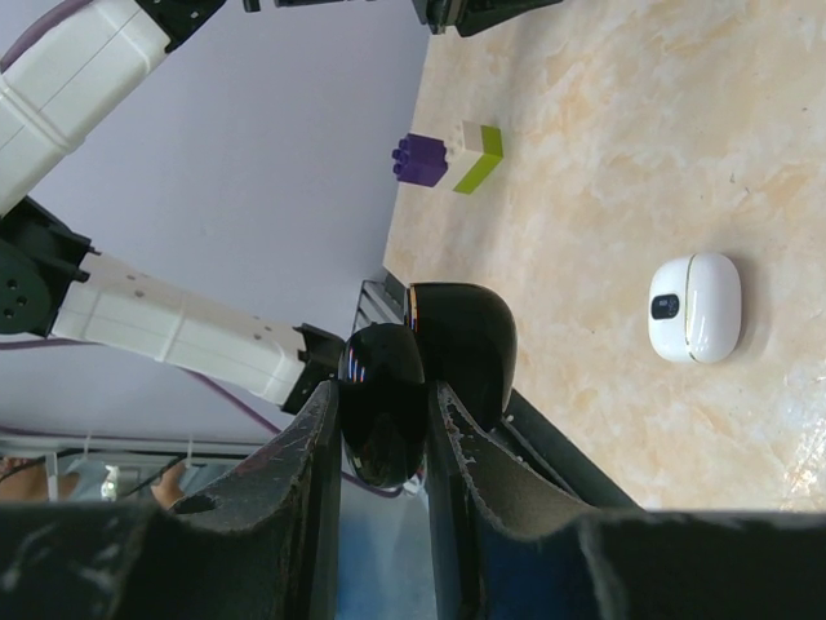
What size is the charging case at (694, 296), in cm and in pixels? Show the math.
True size ≈ 5.1 cm
Opposite edges: (694, 255), (694, 362)
Apparent size = 362 - 255 = 107 px
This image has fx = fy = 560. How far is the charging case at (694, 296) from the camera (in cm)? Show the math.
Depth = focal length × true size / apparent size = 560 × 5.1 / 107 = 26.7 cm
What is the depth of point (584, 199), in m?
0.380
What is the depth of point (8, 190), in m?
0.360
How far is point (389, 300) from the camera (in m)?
0.744
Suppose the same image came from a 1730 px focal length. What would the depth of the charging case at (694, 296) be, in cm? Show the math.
Depth = focal length × true size / apparent size = 1730 × 5.1 / 107 = 82.5 cm
